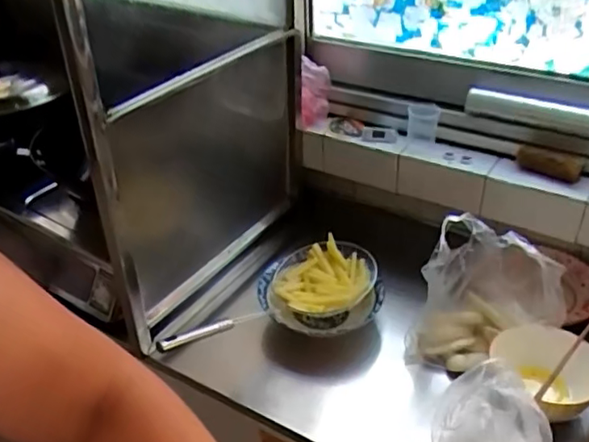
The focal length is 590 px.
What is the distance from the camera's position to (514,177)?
96.2cm

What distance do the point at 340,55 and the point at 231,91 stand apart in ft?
0.82

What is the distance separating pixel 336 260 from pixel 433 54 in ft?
1.50

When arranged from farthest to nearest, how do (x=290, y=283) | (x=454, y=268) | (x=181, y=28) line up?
(x=181, y=28), (x=290, y=283), (x=454, y=268)

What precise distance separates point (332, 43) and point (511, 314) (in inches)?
26.04

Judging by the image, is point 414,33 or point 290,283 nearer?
point 290,283

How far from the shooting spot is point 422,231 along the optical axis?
1.22m

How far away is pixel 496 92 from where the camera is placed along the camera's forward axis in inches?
41.12

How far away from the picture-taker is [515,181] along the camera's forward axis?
3.147 ft

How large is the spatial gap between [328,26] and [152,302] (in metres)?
0.66

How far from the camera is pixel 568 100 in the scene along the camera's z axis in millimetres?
1001

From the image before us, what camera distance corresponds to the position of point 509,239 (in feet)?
2.73

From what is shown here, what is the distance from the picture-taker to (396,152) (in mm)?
1055

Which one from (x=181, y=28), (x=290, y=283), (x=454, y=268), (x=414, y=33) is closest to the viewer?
(x=454, y=268)

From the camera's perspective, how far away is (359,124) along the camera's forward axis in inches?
44.64

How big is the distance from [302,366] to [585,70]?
0.67 m

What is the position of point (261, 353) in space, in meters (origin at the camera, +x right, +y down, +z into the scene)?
(-0.052, 0.208, 0.918)

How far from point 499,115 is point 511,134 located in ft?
0.13

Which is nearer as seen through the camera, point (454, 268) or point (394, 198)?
point (454, 268)

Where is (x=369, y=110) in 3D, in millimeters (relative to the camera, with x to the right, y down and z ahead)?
(147, -215, 1145)

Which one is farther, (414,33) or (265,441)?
(414,33)

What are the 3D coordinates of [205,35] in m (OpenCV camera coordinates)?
(-0.177, -0.368, 1.162)

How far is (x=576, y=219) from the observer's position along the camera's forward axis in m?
0.94
